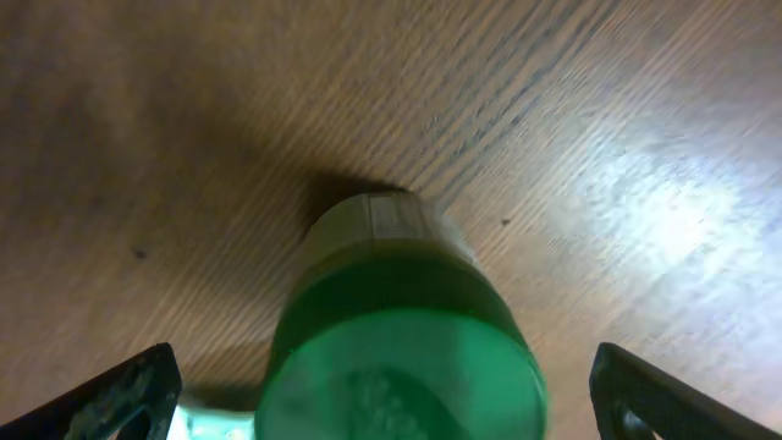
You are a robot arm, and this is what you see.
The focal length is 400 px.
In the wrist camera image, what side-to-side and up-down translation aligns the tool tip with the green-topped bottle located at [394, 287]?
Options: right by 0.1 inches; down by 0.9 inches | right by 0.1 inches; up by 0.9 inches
right by 0.1 inches; up by 0.9 inches

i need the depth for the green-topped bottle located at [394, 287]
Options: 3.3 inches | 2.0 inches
3.3 inches

